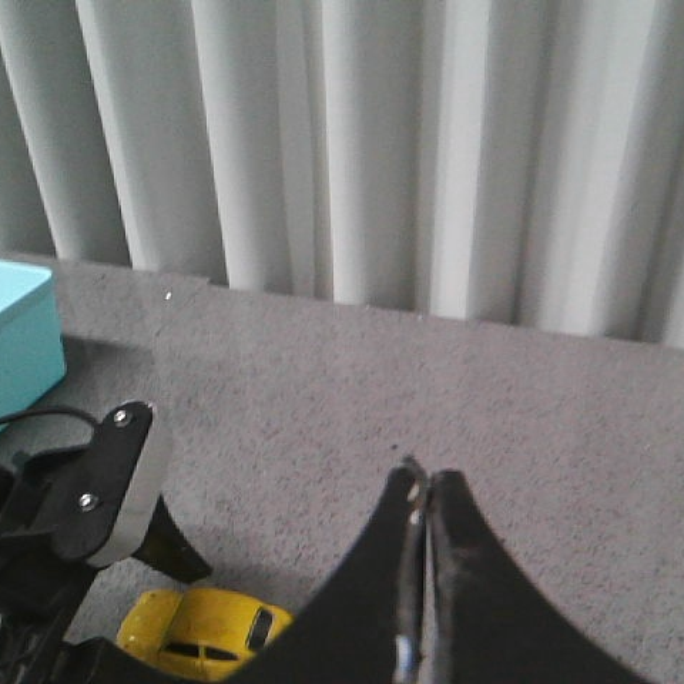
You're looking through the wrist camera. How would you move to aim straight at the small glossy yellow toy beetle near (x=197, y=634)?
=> 4.9 inches left, 8.7 inches down
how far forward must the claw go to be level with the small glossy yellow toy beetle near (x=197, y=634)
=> approx. 8.0 inches
